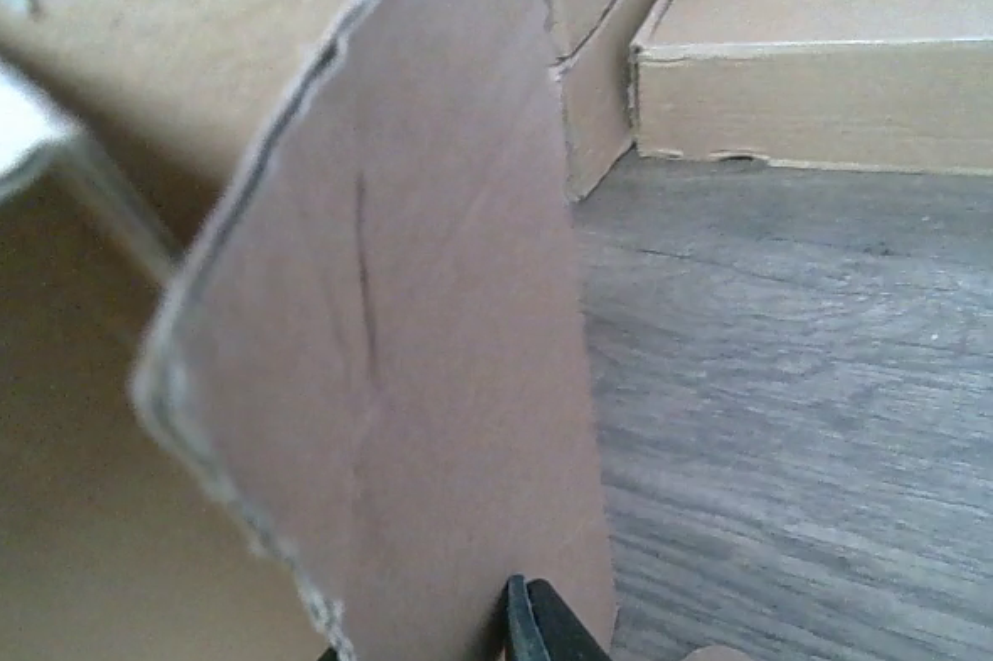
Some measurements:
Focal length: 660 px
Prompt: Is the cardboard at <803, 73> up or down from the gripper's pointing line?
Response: Up.

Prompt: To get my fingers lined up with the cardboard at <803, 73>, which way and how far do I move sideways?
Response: 13.4 centimetres right.

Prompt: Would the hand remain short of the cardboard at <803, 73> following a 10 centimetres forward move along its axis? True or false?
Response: True.

